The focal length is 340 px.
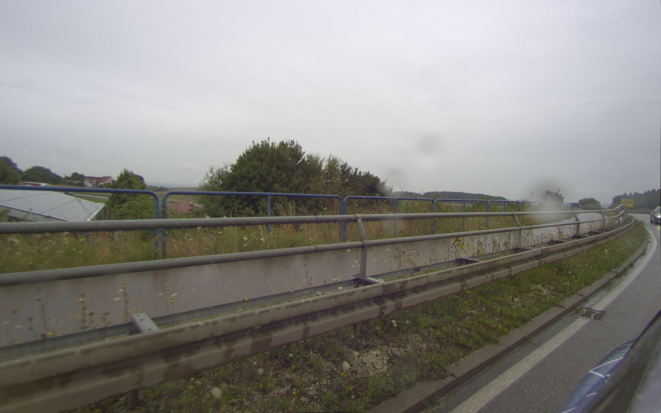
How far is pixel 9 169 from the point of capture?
45709 millimetres

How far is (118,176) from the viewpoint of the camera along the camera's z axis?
173ft

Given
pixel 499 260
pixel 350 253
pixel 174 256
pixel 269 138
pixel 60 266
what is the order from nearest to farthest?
pixel 60 266 → pixel 174 256 → pixel 499 260 → pixel 350 253 → pixel 269 138

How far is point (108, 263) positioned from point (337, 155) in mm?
30999

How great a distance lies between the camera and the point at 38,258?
183 inches

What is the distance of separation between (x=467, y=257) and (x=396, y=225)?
3.07m

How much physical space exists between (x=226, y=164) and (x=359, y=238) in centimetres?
2388

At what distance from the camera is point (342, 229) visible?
8.58m

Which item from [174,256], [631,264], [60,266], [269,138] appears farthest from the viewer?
[269,138]

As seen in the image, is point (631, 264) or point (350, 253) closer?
point (350, 253)

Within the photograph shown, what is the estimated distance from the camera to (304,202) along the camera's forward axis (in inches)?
1297

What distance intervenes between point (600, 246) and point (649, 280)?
298 cm

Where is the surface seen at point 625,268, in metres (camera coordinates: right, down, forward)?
(6.76, 1.44, 7.73)

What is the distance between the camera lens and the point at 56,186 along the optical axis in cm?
477

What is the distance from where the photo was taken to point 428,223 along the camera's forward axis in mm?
10928

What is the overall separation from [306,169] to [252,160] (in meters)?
5.42

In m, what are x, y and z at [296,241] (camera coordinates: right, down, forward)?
(-0.63, 0.79, 7.30)

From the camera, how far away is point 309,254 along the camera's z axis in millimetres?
7122

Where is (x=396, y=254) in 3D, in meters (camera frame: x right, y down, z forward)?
(1.45, 1.05, 7.08)

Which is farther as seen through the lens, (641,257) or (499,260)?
(641,257)

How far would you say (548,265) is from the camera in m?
6.72

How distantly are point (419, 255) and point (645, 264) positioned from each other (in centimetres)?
630

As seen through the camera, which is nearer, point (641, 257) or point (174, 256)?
point (174, 256)
